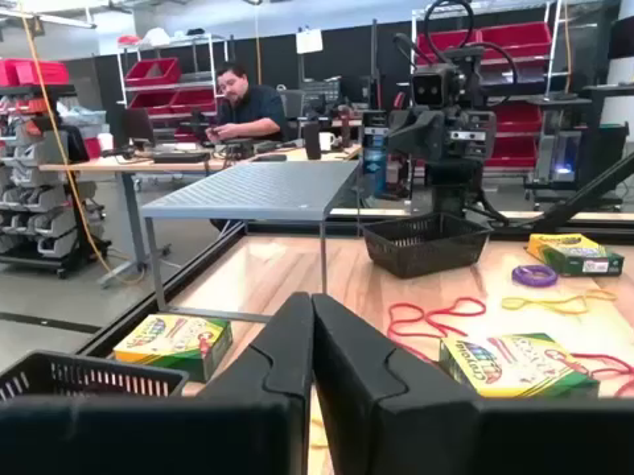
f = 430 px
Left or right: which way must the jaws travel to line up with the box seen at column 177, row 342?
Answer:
Left.
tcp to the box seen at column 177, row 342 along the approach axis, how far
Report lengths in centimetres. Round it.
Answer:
Roughly 26 centimetres.
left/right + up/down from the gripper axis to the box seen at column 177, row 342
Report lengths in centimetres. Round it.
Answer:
Left 10 centimetres; down 18 centimetres.
